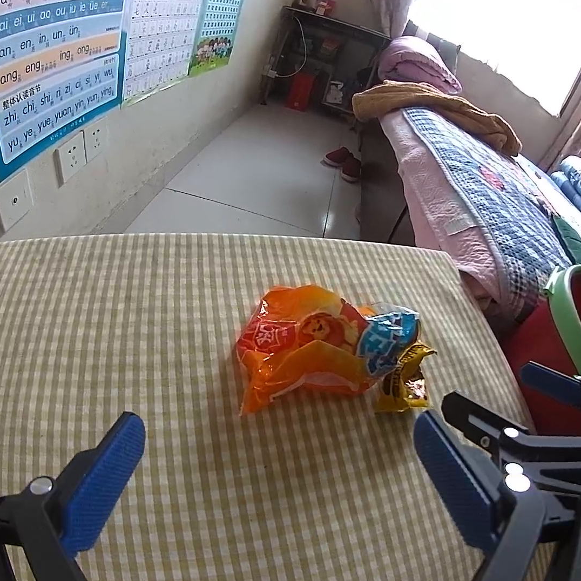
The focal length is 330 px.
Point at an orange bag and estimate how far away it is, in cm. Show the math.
Location: (308, 338)
Endpoints: (237, 354), (417, 323)
Span in the image = sqrt((417 - 237)^2 + (354 - 323)^2) = 183 px
True span ≈ 12.6 cm
Distance from the camera = focal length * true span / span in the image = 330 * 12.6 / 183 = 22.7 cm
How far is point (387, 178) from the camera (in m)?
0.951
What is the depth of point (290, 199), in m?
1.206
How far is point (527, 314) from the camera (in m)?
0.359
